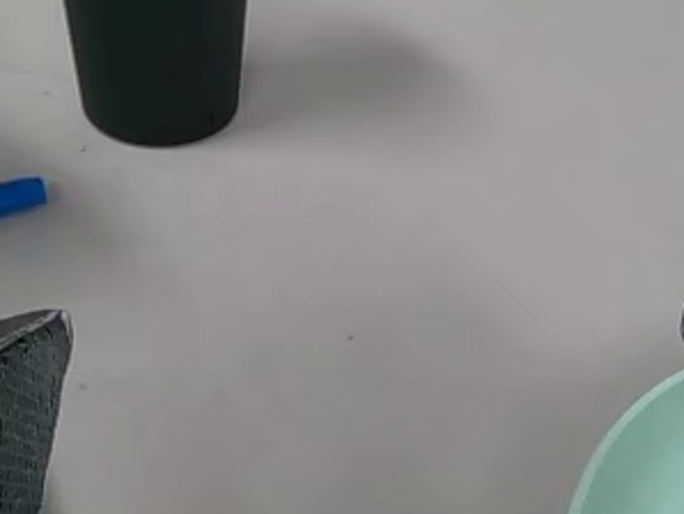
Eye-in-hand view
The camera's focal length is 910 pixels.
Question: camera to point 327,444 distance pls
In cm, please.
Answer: Approximately 22.6 cm.

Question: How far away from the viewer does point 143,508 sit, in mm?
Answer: Approximately 206 mm.

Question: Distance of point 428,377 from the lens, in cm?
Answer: Approximately 24.6 cm.

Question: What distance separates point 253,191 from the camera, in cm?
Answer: Approximately 30.4 cm.

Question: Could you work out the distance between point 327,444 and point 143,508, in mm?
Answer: Approximately 48 mm.

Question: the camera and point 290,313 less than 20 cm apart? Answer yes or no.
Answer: No.

